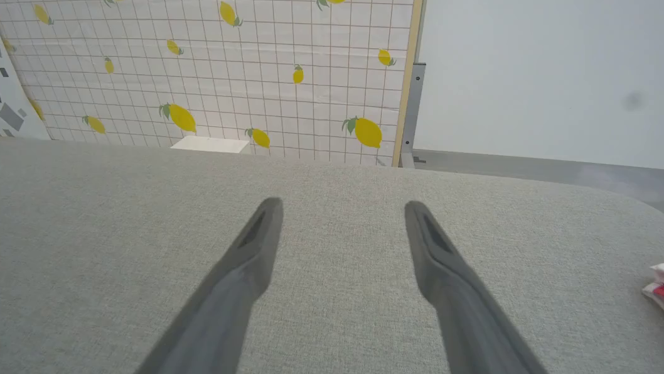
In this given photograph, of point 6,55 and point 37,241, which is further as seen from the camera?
point 6,55

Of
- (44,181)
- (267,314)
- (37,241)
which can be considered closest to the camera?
(267,314)

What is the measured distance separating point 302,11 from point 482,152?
74.6 centimetres

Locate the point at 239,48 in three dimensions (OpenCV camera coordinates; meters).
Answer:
(-0.250, -0.376, 0.821)

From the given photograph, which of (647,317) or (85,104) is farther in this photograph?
(85,104)

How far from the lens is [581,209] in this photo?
0.353m

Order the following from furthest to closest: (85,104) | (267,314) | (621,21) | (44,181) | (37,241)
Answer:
(85,104)
(621,21)
(44,181)
(37,241)
(267,314)

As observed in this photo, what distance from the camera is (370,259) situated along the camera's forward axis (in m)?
0.260

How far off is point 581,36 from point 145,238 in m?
1.140

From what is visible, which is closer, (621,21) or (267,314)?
(267,314)

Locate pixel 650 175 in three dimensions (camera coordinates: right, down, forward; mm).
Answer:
(1101, -38, 1021)

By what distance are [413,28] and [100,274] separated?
0.772m

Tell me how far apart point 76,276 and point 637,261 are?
1.629 ft

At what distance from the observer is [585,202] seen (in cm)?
36.9

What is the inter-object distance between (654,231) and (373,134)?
64.7 cm

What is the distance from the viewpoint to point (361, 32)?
75.6cm

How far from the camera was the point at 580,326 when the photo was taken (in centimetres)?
22.5

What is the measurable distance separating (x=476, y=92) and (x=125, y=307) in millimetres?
1033

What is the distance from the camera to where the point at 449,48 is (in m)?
0.904

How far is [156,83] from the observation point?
916 mm

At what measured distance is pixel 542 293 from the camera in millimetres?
247

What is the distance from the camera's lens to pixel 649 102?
899 millimetres

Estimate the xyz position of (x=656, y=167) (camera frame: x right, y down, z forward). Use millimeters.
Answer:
(1105, -66, 1004)
